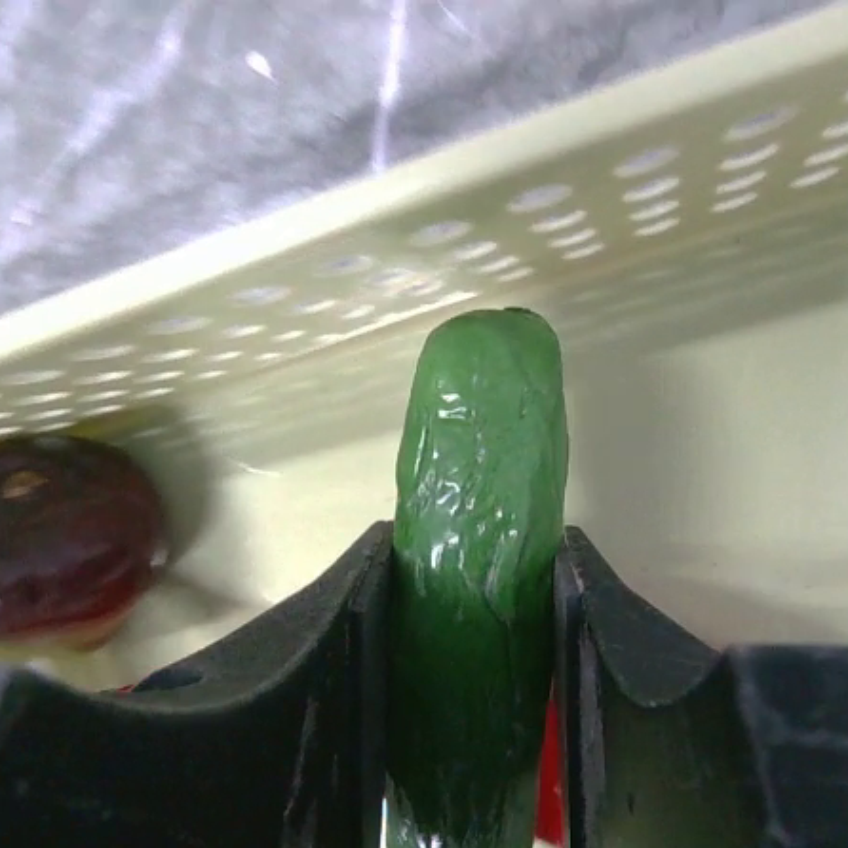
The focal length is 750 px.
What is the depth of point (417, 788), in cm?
12.0
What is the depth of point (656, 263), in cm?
16.0
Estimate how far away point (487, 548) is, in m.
0.119
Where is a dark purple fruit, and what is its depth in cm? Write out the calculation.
Location: (46, 531)
Edges: (46, 436), (46, 637)
Size in pixels = 637 − 436 = 201 px
Actual size ≈ 4.5 cm
Distance = focal length × actual size / size in pixels = 750 × 4.5 / 201 = 16.8 cm
